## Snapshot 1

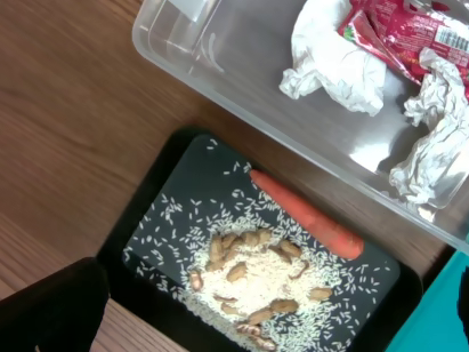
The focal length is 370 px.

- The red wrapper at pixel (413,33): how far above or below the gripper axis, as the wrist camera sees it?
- Up: 21 mm
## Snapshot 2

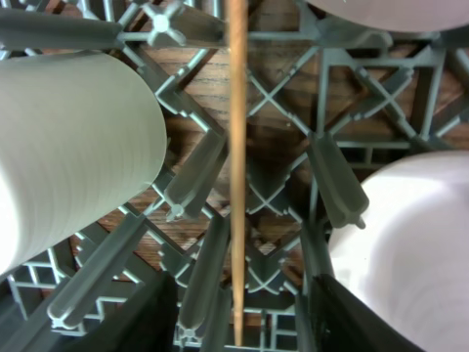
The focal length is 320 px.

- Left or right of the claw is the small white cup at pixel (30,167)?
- Left
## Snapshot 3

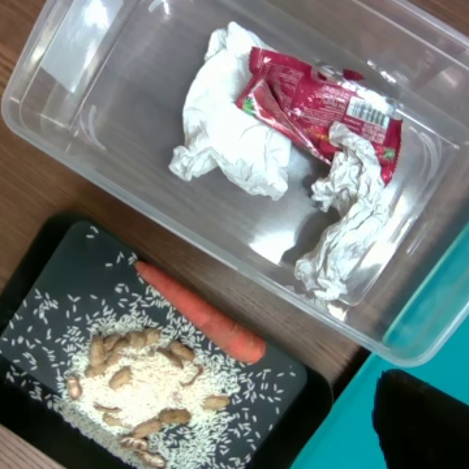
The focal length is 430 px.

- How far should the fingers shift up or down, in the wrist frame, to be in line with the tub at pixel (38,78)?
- Up: 43 mm
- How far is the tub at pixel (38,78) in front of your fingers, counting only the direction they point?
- ~226 mm
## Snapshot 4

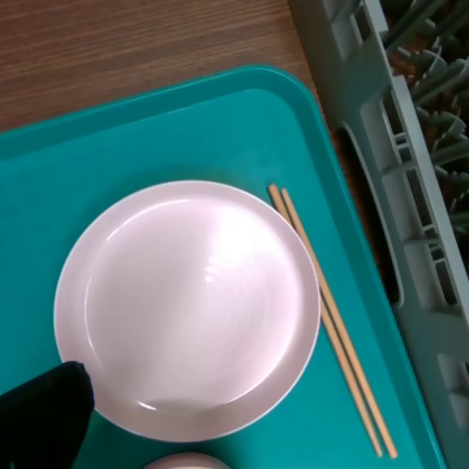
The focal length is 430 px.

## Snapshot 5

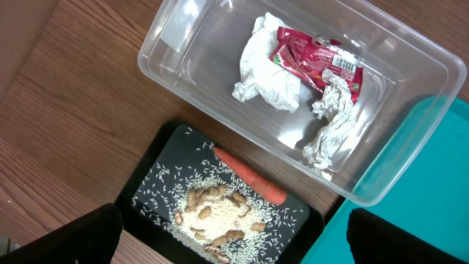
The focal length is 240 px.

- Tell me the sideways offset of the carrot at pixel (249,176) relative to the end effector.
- Right: 21 mm
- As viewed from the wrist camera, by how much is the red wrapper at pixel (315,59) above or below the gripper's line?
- Up: 21 mm
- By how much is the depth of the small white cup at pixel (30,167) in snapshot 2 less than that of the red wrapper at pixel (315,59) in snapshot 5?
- 228 mm
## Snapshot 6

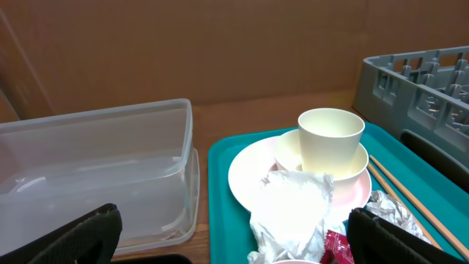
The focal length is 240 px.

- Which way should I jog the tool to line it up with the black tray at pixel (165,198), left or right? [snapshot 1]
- Left
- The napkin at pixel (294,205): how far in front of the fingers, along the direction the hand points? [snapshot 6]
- ~120 mm
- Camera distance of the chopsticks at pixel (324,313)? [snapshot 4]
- ~342 mm
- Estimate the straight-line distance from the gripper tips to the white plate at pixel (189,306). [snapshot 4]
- ~238 mm
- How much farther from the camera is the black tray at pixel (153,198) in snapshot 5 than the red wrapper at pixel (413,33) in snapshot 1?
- 69 mm
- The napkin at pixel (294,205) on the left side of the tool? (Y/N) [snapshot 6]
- N
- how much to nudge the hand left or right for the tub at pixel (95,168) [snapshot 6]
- Left: 240 mm
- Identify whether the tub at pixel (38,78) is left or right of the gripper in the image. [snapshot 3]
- Left
